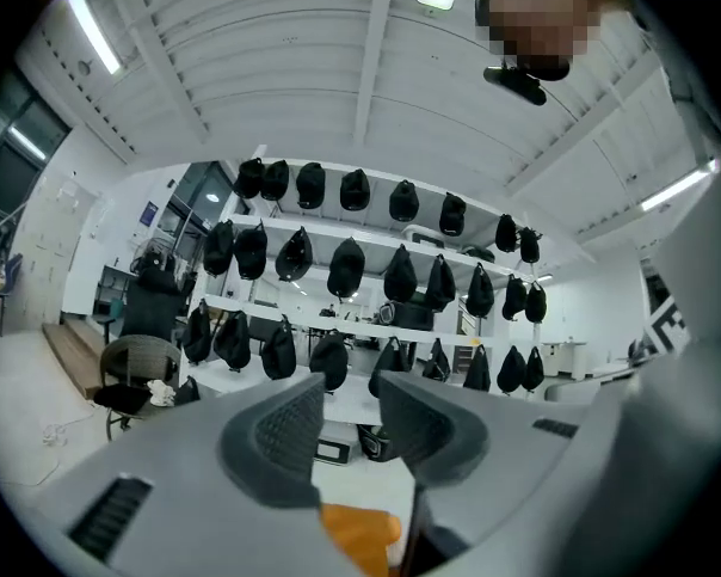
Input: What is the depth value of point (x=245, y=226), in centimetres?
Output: around 73.8 cm
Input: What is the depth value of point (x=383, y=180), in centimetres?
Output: around 93.2 cm
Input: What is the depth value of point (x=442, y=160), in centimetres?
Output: around 160.2 cm
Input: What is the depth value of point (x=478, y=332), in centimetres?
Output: around 142.1 cm
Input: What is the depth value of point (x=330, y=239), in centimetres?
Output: around 82.4 cm
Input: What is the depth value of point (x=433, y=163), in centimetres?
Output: around 164.3 cm
